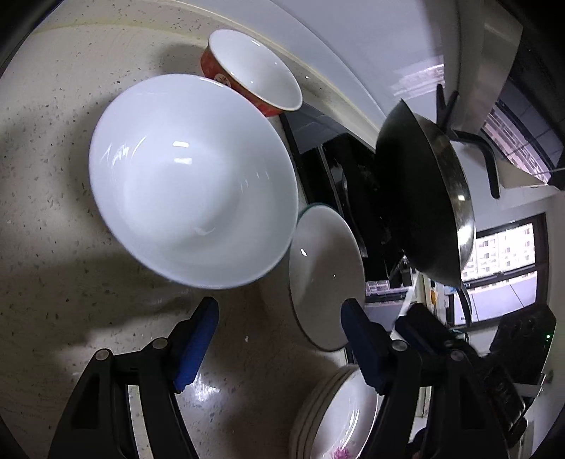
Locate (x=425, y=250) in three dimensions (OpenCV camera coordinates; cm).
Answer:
(17.2, 0.9, 21.2)

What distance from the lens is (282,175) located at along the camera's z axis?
0.465 ft

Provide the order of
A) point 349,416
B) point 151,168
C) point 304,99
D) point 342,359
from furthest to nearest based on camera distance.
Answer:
point 304,99, point 342,359, point 349,416, point 151,168

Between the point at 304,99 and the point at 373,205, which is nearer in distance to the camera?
the point at 373,205

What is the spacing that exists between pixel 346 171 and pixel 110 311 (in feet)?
0.979

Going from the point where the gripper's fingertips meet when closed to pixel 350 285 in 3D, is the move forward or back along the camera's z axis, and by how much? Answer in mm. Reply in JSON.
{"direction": "forward", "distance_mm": 66}

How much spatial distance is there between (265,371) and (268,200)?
0.465 feet

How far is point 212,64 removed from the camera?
0.395 ft

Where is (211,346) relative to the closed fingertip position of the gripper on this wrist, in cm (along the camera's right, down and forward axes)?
(-4.7, 3.8, 0.7)

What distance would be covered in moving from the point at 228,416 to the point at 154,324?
0.318 feet

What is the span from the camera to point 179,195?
0.426 feet

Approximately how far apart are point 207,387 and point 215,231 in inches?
4.42

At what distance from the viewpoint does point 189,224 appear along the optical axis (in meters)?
0.133

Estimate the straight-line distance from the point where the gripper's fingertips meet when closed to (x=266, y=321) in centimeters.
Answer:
6.1

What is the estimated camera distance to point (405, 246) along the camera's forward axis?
250mm

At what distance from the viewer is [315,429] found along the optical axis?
0.136 metres

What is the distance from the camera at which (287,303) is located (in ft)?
0.413

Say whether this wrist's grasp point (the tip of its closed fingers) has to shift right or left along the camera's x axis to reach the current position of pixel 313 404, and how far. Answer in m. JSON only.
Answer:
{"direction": "right", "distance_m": 0.031}

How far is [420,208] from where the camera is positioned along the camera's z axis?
198 millimetres

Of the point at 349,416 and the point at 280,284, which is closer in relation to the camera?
the point at 280,284

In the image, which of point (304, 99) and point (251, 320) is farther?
point (304, 99)

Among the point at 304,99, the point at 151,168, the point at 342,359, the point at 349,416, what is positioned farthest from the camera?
the point at 304,99

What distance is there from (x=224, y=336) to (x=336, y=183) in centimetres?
24.3

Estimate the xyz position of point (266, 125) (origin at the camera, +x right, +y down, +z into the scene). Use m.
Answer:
(-0.008, -0.080, 0.134)

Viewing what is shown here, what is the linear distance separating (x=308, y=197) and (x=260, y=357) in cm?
18.4

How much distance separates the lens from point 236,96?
0.373 feet

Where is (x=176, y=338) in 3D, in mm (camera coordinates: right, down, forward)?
(-40, 38, 74)
